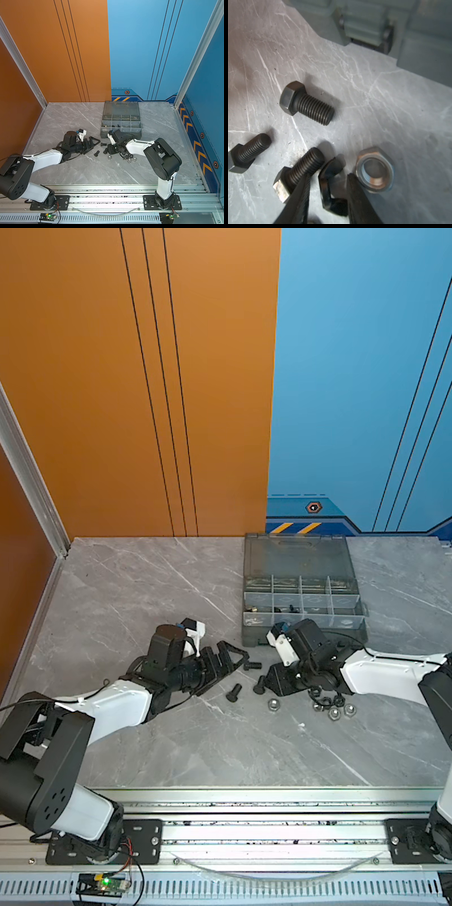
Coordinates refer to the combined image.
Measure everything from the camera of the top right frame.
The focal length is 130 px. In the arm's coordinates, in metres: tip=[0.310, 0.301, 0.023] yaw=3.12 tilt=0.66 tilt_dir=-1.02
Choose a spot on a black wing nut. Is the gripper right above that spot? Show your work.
Black wing nut: pixel (326, 190)
Going straight down, the gripper lands at: (326, 180)
Gap right in the picture ~ 0.000 m
Gap up in the picture ~ -0.006 m
Picture right, in the arm's axes = (cos(yaw), sin(yaw)) = (cos(3.12), sin(3.12)) = (-1.000, 0.022)
Picture up, in the arm's axes = (-sin(yaw), cos(yaw)) = (-0.022, -1.000)
Move = gap right * picture right + gap up * picture up = 0.000 * (-1.000, 0.022) + (-0.006) * (-0.022, -1.000) = (0.000, 0.006) m
New position = tip + move = (0.310, 0.301) + (0.000, 0.006) = (0.310, 0.307) m
Distance to move = sqrt(0.000**2 + 0.006**2) = 0.006 m
Lined up (within 0.02 m)? 0.006 < 0.02, so yes
